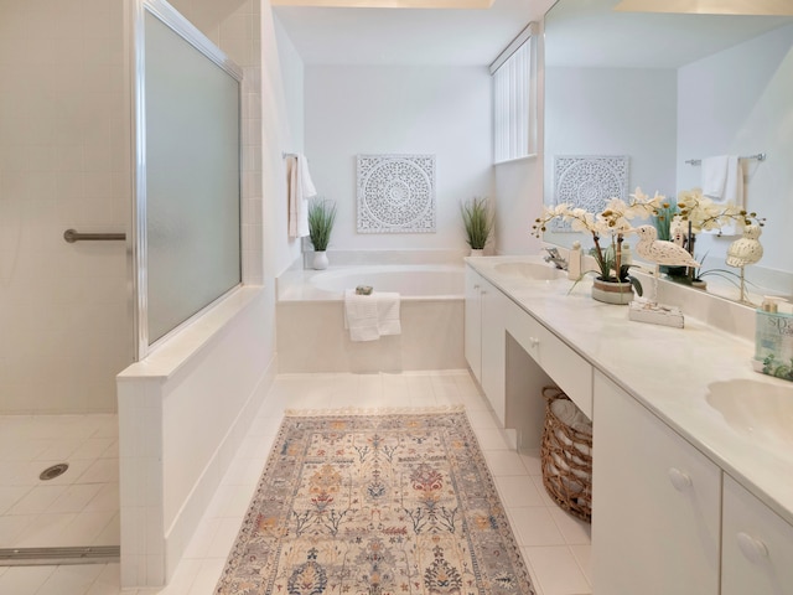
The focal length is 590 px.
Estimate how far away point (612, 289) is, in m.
2.195
